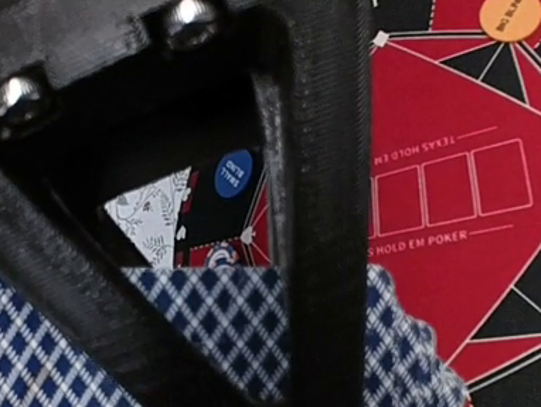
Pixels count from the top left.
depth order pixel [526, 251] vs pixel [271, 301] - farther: pixel [526, 251]
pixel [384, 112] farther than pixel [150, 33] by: 0.311 m
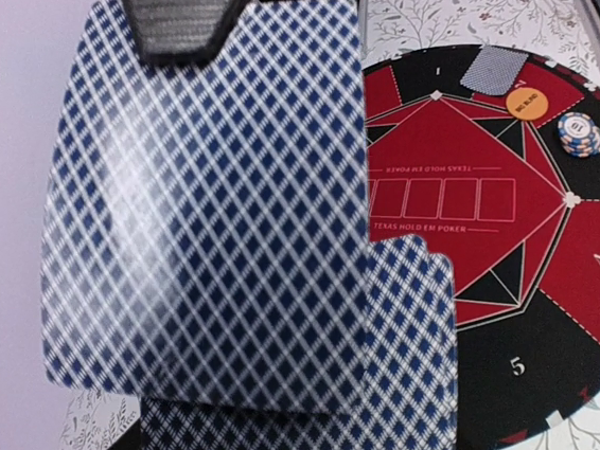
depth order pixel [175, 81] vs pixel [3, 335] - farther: pixel [3, 335]
